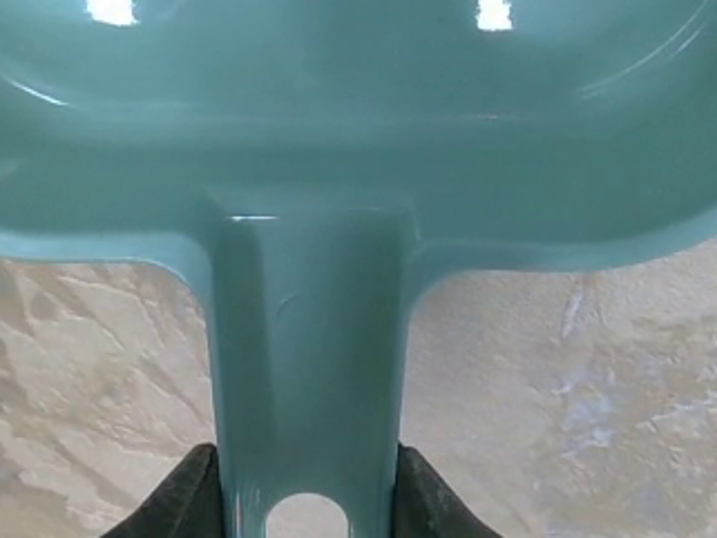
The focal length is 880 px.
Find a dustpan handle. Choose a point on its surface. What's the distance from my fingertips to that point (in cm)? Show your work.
Where the fingertips would meet: pixel (311, 465), depth ≈ 14.9 cm
Dustpan handle: pixel (309, 306), depth ≈ 11.8 cm
Ahead = object depth - fingertip depth = 11.8 - 14.9 = -3.1 cm
Right of the fingertips ≈ 0.0 cm
Down from the fingertips ≈ -2.5 cm
Total distance = √(ahead² + right² + down²) = √((-3.1)² + 0.0² + (-2.5)²) = 4.0 cm
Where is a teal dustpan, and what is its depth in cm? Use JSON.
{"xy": [313, 61], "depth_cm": 12.8}
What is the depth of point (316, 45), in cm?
12.7
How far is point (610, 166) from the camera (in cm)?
12.2
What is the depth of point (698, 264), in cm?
16.0
